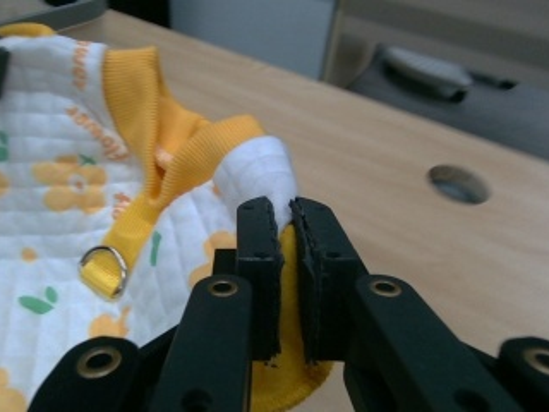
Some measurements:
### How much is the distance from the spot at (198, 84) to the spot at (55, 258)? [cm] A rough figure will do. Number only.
27

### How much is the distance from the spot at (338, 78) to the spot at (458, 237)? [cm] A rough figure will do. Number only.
128

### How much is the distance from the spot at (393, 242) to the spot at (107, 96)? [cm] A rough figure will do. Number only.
20

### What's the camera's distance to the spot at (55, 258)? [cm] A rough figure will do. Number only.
17

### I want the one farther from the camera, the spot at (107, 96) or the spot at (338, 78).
spot at (338, 78)

